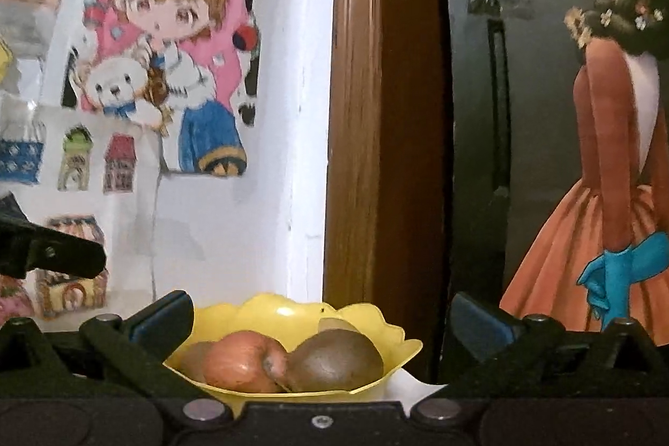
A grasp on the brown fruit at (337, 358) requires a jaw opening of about 65 millimetres.
